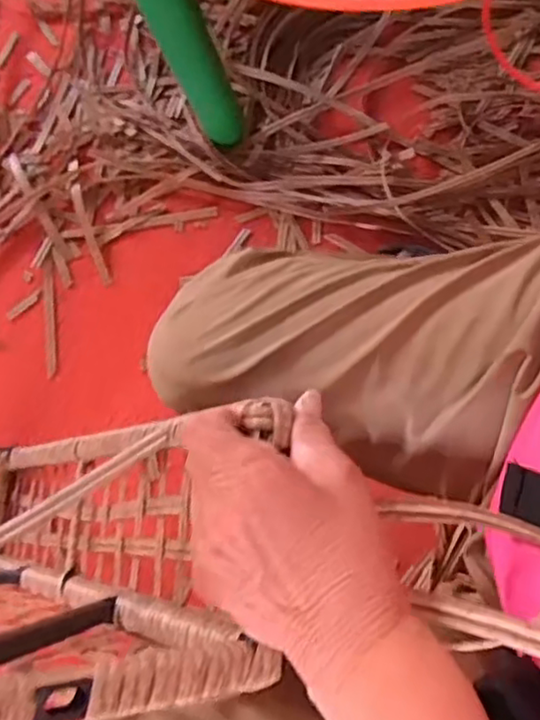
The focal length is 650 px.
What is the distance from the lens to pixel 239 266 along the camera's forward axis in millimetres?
454

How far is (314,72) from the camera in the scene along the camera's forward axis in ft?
3.09

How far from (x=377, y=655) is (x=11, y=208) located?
33.61 inches

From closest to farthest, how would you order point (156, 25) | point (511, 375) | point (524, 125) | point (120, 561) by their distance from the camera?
point (511, 375) → point (120, 561) → point (156, 25) → point (524, 125)

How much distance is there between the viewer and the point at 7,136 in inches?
38.45

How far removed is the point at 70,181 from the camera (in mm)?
945

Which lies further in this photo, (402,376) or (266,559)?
(402,376)

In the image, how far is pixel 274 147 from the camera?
2.983 feet

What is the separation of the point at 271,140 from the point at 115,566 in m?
0.61

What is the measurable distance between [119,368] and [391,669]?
0.68m

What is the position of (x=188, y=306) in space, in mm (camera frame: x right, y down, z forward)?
(-52, -39, 450)

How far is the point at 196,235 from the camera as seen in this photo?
905 mm

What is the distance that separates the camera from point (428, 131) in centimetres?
88.1

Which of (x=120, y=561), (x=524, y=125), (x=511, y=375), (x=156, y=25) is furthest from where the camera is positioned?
(x=524, y=125)

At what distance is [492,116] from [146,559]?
28.79 inches

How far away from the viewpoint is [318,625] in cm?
28.2

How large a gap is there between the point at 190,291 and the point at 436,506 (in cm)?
23.2

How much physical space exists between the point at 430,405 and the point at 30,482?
0.57m

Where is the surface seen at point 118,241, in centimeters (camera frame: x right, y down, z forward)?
(-20.1, -16.8, 91.6)

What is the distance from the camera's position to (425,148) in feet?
2.82

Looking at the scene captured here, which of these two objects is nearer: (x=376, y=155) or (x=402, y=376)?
(x=402, y=376)

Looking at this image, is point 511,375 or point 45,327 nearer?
point 511,375

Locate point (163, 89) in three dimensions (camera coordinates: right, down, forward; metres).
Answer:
(-0.154, -0.402, 0.949)
